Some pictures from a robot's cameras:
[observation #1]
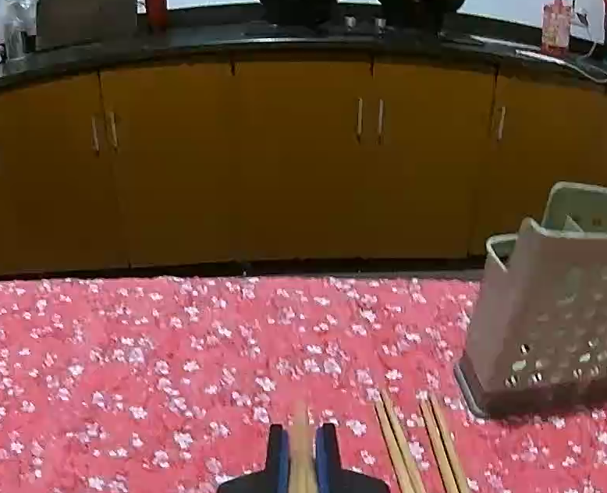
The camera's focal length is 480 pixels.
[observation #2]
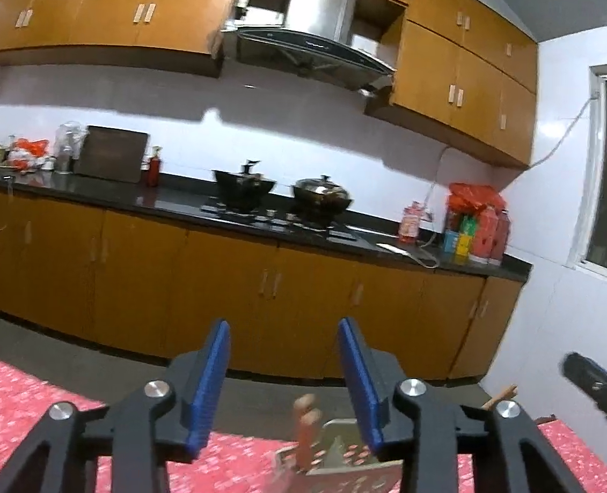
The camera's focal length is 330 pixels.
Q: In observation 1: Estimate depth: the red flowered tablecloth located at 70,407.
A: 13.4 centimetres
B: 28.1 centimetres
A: B
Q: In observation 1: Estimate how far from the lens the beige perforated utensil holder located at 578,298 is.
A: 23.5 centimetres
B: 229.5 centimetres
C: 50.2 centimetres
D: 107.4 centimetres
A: A
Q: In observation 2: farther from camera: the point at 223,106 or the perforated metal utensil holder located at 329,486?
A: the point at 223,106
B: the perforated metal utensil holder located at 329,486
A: A
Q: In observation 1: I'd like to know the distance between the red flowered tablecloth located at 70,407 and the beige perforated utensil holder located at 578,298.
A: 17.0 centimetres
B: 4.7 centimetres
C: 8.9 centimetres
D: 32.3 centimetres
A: D
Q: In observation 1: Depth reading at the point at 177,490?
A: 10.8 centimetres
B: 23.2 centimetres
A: B
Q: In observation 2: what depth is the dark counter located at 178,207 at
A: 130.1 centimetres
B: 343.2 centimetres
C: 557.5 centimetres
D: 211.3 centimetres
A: A
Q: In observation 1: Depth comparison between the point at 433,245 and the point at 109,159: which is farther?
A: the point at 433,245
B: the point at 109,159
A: A
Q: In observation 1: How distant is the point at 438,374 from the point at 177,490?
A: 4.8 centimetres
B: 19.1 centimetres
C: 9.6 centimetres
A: B
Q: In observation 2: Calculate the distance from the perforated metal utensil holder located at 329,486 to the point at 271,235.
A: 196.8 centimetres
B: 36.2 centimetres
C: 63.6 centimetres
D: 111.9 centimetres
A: D
